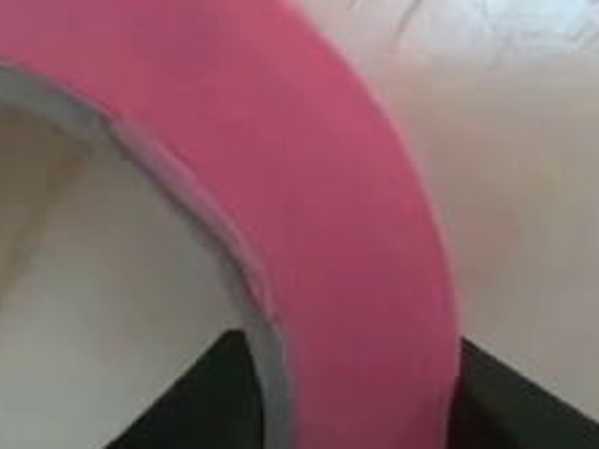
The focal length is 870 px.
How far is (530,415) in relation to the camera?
0.082 m

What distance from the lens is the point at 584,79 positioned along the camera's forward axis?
10.6 cm

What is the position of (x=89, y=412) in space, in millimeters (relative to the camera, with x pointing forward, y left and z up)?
(115, 28, -25)

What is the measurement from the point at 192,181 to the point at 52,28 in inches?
0.72

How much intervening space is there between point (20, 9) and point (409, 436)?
5.5 centimetres

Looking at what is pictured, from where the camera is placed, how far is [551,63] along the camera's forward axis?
0.105m

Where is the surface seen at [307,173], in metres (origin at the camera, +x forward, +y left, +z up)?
(0.080, -0.001, 0.005)

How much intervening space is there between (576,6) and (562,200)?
0.078 ft

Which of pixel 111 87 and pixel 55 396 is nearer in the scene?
pixel 111 87

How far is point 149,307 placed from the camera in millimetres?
111

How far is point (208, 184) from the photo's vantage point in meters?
0.080

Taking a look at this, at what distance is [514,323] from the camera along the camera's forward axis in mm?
116

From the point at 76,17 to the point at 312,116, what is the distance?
0.074ft

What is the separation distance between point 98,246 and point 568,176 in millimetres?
59

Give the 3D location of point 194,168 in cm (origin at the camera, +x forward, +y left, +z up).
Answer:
(7.9, 1.0, 0.5)

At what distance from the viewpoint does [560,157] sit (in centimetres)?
10.9

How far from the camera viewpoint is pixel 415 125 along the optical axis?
4.19 inches

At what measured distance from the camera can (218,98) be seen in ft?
0.255

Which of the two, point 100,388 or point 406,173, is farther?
point 100,388
